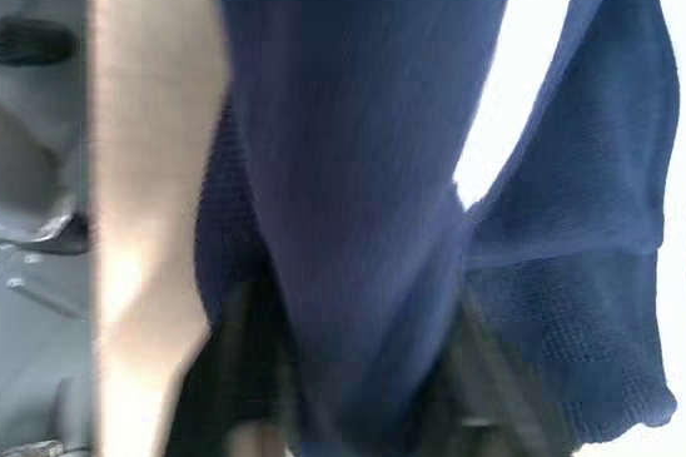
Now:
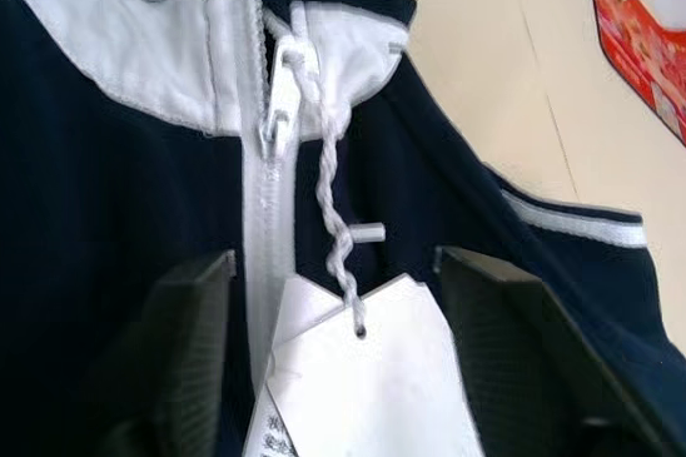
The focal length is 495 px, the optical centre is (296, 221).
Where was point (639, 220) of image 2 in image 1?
out of view
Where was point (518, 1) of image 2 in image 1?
out of view
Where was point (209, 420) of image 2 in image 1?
on the gripper
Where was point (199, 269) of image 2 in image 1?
on the gripper
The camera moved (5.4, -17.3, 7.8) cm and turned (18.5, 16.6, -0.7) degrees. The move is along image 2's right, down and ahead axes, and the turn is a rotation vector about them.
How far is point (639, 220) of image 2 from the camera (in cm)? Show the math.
Match in image 1: out of view, so can't triangulate
Depth ≈ 20.2 cm
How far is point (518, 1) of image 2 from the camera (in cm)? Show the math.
Match in image 1: out of view, so can't triangulate
Depth ≈ 34.5 cm
